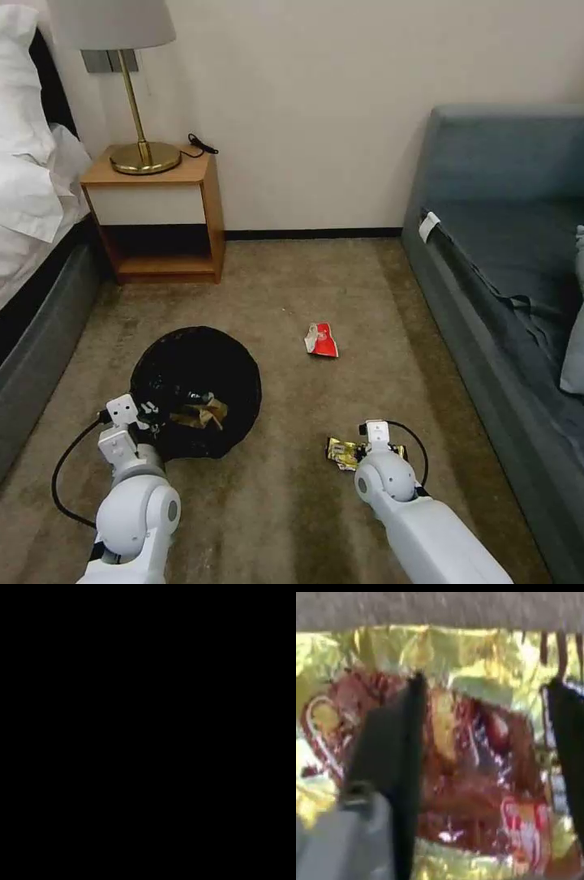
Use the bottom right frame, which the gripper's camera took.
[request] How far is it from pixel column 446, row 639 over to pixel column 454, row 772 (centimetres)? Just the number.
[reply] 3.7
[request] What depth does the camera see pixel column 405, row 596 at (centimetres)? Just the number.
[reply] 17.2
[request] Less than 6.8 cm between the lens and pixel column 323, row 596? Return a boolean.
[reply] False
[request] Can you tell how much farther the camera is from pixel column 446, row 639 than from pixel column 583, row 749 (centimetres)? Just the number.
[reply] 5.4
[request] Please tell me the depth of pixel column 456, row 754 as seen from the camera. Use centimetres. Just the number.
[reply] 16.1
